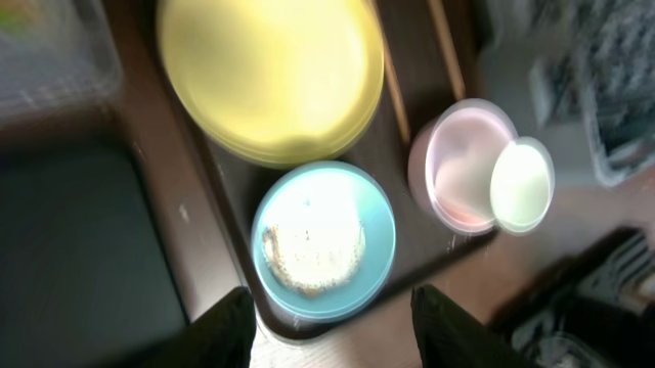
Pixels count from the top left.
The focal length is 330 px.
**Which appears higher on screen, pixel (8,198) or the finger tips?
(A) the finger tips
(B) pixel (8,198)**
B

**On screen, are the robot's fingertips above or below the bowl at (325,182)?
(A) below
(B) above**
A

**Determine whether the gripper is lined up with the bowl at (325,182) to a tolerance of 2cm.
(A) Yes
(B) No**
B

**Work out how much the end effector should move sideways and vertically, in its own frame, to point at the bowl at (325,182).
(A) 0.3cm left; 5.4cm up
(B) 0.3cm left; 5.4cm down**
B

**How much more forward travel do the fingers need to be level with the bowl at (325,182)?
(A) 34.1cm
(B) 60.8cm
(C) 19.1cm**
C

